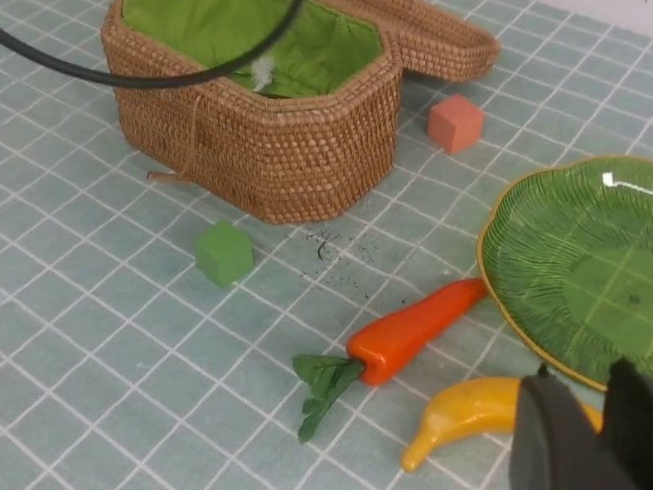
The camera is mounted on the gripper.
1. Along the camera's viewing axis, how much farther is the point at column 44, row 245 than the banana at pixel column 473, row 423? (in cm)
14.4 cm
2. Measure the straight-line distance from the point at column 55, row 411 to the banana at pixel column 473, row 423. (in cm)
29.5 cm
3. Can you tell me whether the point at column 540, row 57 or the point at column 35, row 225 is closer to the camera?
the point at column 35, row 225
4. Is the point at column 55, row 411 less than 90 cm out from the lens? Reply YES or NO.
YES
5. Looking at this photo, what's the depth of the point at column 556, row 485? (in cm)
8.4 cm
6. Which is more close to camera, the point at column 537, row 26 or the point at column 278, row 127?
the point at column 278, row 127
